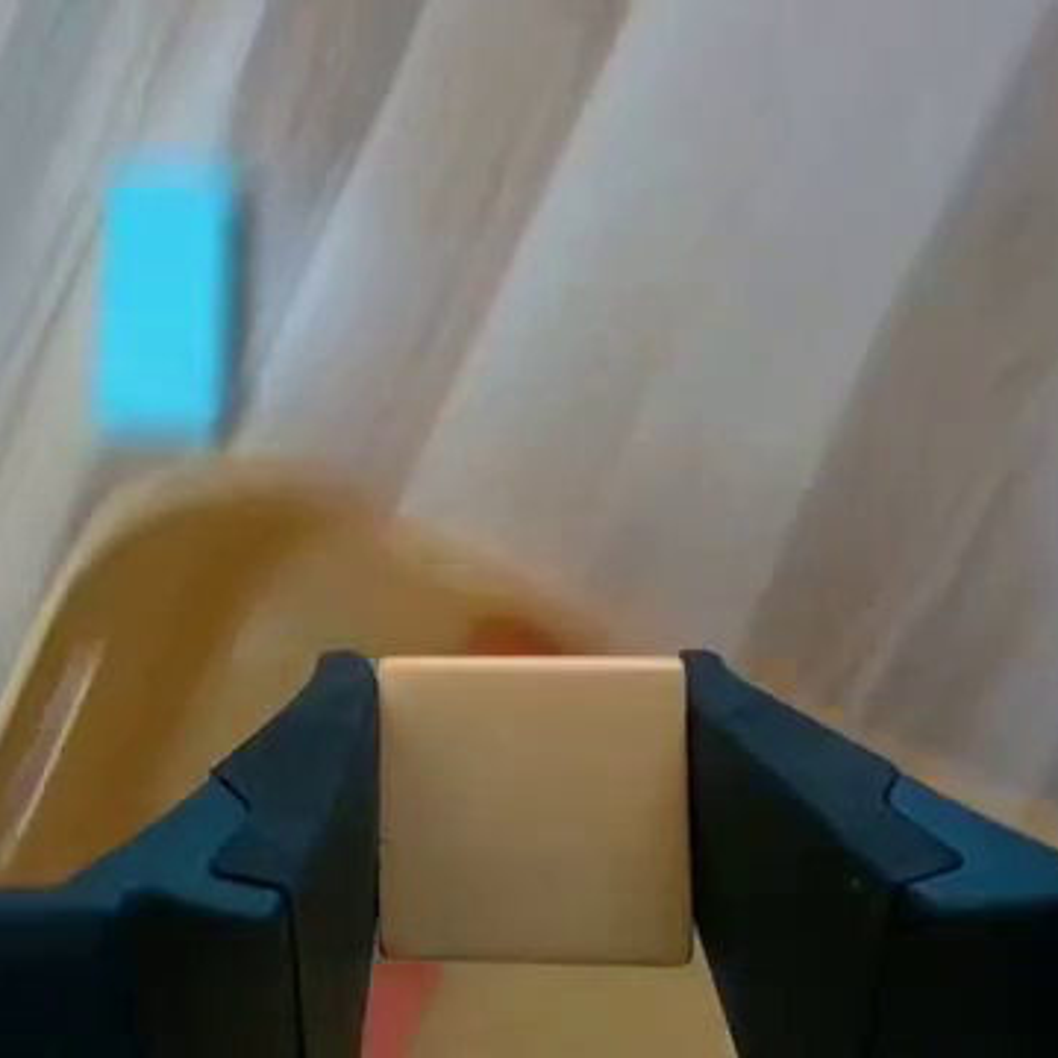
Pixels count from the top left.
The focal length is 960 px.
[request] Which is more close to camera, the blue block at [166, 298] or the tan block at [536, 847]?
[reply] The tan block is the nearer one.
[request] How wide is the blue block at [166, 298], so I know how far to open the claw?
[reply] About 34mm across.
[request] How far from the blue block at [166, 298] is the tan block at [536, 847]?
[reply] Close to 171mm.
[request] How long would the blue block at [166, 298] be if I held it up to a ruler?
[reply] I'd guess 73mm.
